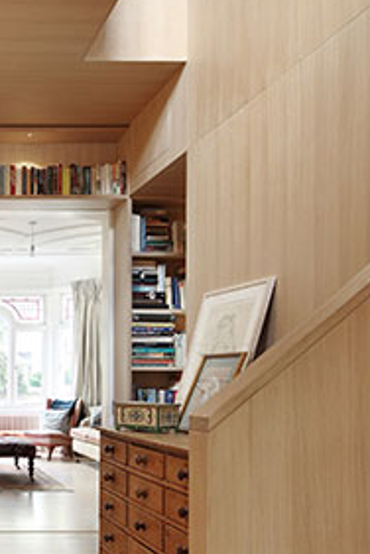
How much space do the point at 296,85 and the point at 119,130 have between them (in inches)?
163

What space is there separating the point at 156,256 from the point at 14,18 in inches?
110

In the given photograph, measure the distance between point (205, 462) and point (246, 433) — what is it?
0.40ft

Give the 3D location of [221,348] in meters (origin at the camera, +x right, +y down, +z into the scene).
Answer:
(0.16, 0.31, 5.64)

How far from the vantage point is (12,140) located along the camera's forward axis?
9068 millimetres

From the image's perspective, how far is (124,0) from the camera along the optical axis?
6550mm

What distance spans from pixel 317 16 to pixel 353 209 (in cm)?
84

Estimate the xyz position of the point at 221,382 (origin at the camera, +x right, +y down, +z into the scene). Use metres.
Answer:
(0.15, 0.44, 5.49)

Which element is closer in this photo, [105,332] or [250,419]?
[250,419]

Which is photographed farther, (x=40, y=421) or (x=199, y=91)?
(x=40, y=421)

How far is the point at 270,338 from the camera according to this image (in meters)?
5.18

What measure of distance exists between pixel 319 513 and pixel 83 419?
45.8ft

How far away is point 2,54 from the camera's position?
22.5 feet

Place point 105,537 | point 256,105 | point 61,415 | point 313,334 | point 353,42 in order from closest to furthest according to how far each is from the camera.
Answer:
point 313,334, point 353,42, point 256,105, point 105,537, point 61,415

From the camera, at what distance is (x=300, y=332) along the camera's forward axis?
3240mm

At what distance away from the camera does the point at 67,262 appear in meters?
18.7

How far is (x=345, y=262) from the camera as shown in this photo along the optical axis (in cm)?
427

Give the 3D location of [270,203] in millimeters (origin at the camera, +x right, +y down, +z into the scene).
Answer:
(335, -289, 5156)

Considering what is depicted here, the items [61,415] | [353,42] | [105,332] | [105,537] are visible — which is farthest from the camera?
[61,415]

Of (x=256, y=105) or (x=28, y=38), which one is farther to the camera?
(x=28, y=38)

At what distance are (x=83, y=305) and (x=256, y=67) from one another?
13.0 m

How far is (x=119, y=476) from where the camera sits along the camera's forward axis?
605 cm

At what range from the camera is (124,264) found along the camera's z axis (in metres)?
8.67
